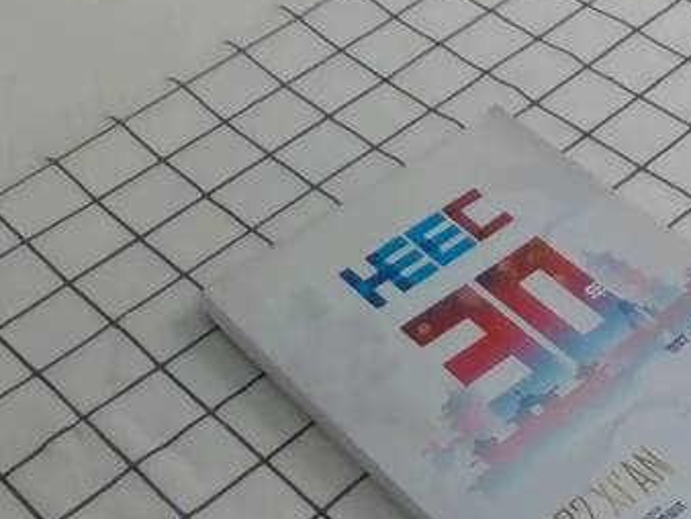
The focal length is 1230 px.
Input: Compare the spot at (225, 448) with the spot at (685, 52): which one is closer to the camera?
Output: The spot at (225, 448)
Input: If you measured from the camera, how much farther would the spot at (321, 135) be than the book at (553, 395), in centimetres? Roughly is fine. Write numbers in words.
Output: Fifteen centimetres
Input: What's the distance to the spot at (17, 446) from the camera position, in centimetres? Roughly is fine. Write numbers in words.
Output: Fifty-nine centimetres
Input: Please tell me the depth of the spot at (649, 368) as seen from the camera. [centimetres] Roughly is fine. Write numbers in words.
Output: Sixty centimetres
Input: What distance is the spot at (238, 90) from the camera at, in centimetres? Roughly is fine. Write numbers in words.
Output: Seventy-seven centimetres
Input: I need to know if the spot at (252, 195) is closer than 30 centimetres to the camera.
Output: No
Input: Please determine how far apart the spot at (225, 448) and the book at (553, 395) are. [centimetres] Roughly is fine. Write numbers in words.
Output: Sixteen centimetres
